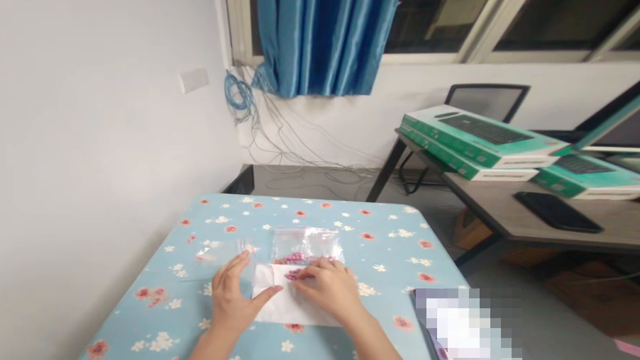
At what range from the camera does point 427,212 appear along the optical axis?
6.043 ft

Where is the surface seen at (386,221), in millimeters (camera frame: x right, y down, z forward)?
(153, 136, 588)

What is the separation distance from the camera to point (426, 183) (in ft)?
6.126

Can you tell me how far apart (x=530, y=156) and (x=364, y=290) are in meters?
0.625

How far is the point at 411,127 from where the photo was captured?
1047 millimetres

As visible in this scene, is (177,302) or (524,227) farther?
(524,227)

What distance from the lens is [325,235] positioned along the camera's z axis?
47.4 cm

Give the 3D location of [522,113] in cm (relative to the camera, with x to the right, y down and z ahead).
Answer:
(121.3, -52.1, 188.4)

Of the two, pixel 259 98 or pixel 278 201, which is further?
pixel 259 98

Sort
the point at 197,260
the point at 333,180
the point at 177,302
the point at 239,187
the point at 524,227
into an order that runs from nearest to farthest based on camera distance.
the point at 177,302 → the point at 197,260 → the point at 524,227 → the point at 239,187 → the point at 333,180

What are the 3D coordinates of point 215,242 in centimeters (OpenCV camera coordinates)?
(-22.3, 18.0, 43.5)

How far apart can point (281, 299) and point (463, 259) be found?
48.5cm

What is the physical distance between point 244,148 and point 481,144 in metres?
1.625

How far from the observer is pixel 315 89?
1.735 m

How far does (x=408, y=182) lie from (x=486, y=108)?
75.9 cm

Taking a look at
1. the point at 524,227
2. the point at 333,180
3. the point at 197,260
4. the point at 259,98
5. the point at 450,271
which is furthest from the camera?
the point at 333,180

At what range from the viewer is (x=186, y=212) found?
0.518 m

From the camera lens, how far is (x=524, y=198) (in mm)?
644

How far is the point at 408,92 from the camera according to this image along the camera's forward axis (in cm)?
195.8

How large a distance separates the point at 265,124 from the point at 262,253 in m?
1.716

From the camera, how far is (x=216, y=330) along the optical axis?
24.3 centimetres

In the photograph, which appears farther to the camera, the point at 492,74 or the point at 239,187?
the point at 492,74

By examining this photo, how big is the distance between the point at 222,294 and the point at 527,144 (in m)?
0.858
